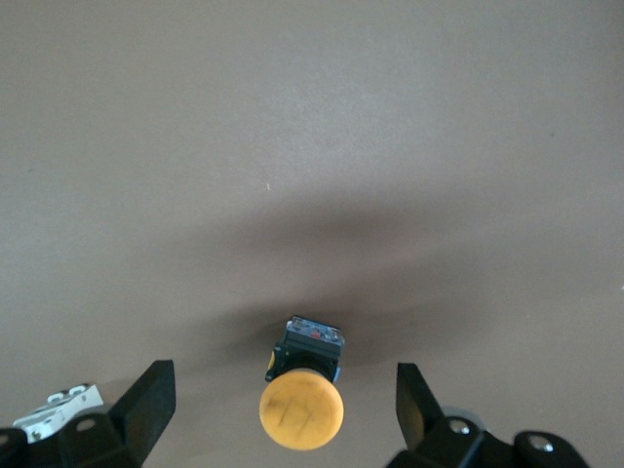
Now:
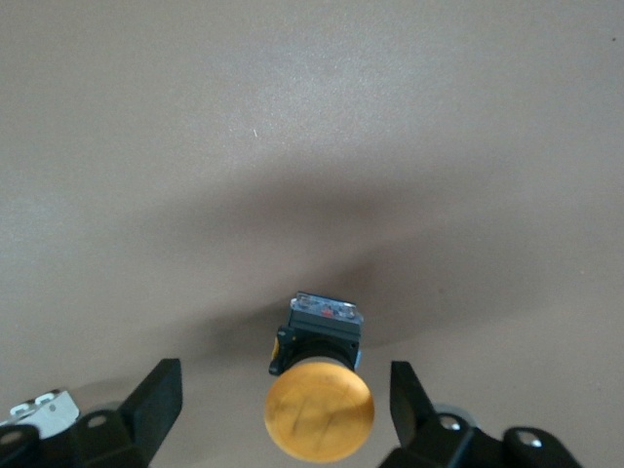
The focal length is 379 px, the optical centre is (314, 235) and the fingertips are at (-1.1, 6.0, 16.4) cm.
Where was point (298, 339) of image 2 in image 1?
[290, 354]
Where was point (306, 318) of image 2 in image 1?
[298, 338]
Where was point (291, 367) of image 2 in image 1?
[282, 375]
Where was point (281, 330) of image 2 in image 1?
[277, 345]
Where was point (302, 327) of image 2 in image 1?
[294, 344]
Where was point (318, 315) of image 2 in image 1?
[308, 336]
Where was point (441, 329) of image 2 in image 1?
[409, 352]
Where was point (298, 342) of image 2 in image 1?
[290, 356]
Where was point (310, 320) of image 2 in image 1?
[301, 339]
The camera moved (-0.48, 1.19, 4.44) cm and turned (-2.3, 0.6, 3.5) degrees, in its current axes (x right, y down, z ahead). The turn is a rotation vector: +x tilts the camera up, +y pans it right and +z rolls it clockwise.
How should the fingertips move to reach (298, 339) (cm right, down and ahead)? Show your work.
Match in image 1: (290, 354)
Lens distortion: small
Without the rotation = (290, 354) rotated by (2.3, -0.6, -3.5) degrees = (293, 339)
Shift in x = 293 - 298 = -5 px, too small to triangulate
Estimated depth ≈ 16.5 cm
Right of the camera = (x - centre x) × depth / focal length = (298 - 314) × 16.5 / 379 = -0.7 cm
Down from the camera = (y - centre y) × depth / focal length = (339 - 235) × 16.5 / 379 = 4.5 cm
From the fingertips = (right, down, depth) - fingertips = (-0.7, 4.5, 16.5) - (-1.1, 6.0, 16.4) = (0.4, -1.5, 0.1) cm
Would closing now pinch that exact spot? maybe
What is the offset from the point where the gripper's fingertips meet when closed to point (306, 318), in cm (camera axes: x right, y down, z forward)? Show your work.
Match in image 1: (298, 338)
Lens distortion: small
Without the rotation = (298, 338) rotated by (2.3, -0.6, -3.5) degrees = (300, 323)
Shift in x = 300 - 306 = -6 px, too small to triangulate
Estimated depth ≈ 17.5 cm
Right of the camera = (x - centre x) × depth / focal length = (306 - 314) × 17.5 / 379 = -0.4 cm
Down from the camera = (y - centre y) × depth / focal length = (318 - 235) × 17.5 / 379 = 3.8 cm
From the fingertips = (right, down, depth) - fingertips = (-0.4, 3.8, 17.5) - (-1.1, 6.0, 16.4) = (0.7, -2.2, 1.1) cm
Would closing now pinch that exact spot? no
